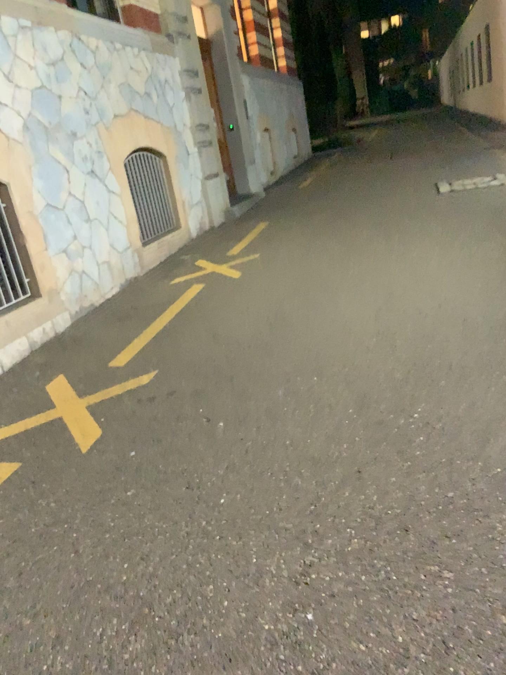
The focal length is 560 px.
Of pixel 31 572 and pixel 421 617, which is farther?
pixel 31 572

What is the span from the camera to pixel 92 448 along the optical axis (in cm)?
304

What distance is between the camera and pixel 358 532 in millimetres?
2096

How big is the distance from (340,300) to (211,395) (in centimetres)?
166

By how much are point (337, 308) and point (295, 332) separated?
51 cm

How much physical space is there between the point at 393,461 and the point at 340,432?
0.35 m

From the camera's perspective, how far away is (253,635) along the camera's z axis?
175cm

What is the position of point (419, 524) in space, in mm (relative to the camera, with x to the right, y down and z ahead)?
(618, 718, 2082)

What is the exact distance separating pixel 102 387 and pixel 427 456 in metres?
2.17

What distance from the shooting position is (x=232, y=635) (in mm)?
1763

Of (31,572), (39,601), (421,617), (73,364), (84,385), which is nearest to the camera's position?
(421,617)

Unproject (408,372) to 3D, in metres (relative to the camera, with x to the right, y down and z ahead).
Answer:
(0.89, 0.24, 3.21)

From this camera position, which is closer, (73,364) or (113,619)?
(113,619)

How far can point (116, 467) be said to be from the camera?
2824 millimetres

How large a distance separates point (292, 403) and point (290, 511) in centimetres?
90

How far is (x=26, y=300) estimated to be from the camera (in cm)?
480

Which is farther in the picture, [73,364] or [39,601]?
[73,364]

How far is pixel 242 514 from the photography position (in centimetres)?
231

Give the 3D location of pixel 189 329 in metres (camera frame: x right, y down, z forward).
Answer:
(-0.49, 0.00, 4.49)

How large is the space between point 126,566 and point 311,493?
31.0 inches

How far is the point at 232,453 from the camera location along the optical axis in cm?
276

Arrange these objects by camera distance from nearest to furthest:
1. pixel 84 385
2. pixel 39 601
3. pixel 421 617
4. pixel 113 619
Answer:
1. pixel 421 617
2. pixel 113 619
3. pixel 39 601
4. pixel 84 385

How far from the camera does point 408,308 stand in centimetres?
412
